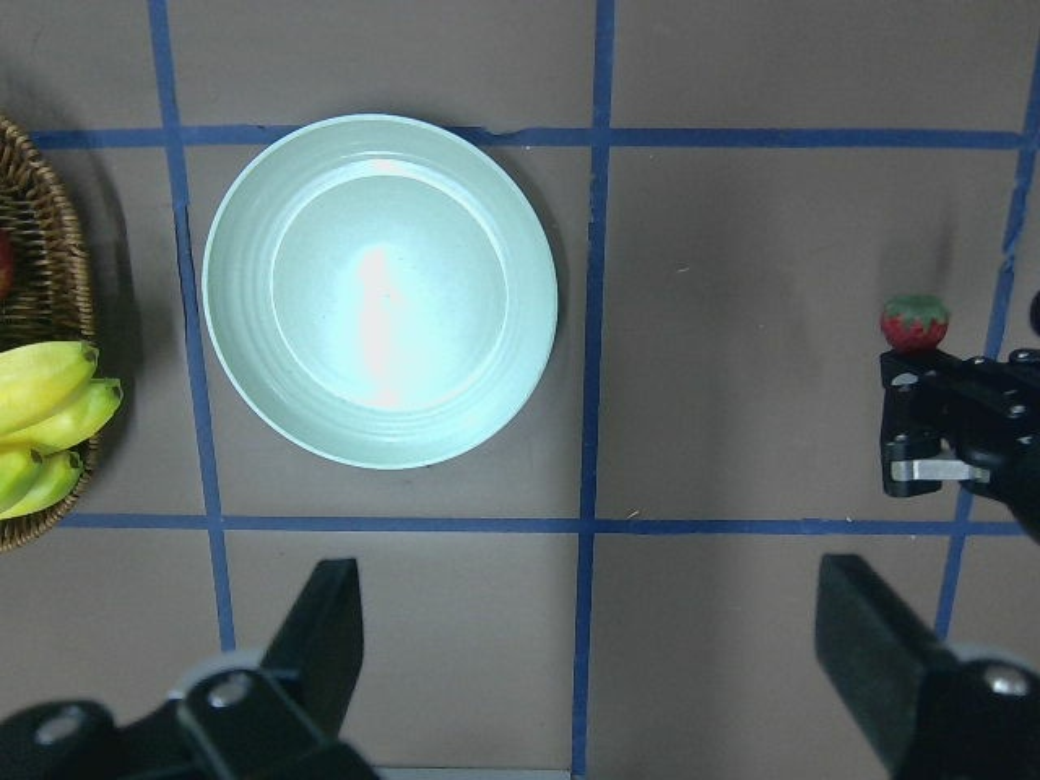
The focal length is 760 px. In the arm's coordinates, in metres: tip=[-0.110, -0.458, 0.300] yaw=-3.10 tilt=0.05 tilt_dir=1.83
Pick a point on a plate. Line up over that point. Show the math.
Plate: pixel (381, 275)
Going straight down, the gripper lands at: (558, 329)
Offset right in the image ≈ -0.102 m
Offset up in the image ≈ 0.031 m
Image right, in the arm's axes = (cos(yaw), sin(yaw)) = (cos(-3.10), sin(-3.10)) = (-0.999, -0.042)
Image up, in the arm's axes = (-sin(yaw), cos(yaw)) = (0.042, -0.999)
Move = offset right · image right + offset up · image up = -0.102 · (-0.999, -0.042) + 0.031 · (0.042, -0.999) = (0.103, -0.027) m
Goal = tip + move = (-0.110, -0.458) + (0.103, -0.027) = (-0.007, -0.485) m
Length of the move = √(0.103² + (-0.027)²) = 0.106 m
Already lined up (within 0.02 m)? 0.106 ≥ 0.02, so no
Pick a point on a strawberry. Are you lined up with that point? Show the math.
Strawberry: pixel (915, 320)
Going straight down, the gripper lands at: (558, 329)
Offset right in the image ≈ 0.190 m
Offset up in the image ≈ 0.005 m
Image right, in the arm's axes = (cos(yaw), sin(yaw)) = (cos(-3.10), sin(-3.10)) = (-0.999, -0.042)
Image up, in the arm's axes = (-sin(yaw), cos(yaw)) = (0.042, -0.999)
Move = offset right · image right + offset up · image up = 0.190 · (-0.999, -0.042) + 0.005 · (0.042, -0.999) = (-0.190, -0.013) m
Goal = tip + move = (-0.110, -0.458) + (-0.190, -0.013) = (-0.300, -0.471) m
Length of the move = √((-0.190)² + (-0.013)²) = 0.190 m
Lined up (within 0.02 m)? 0.190 ≥ 0.02, so no
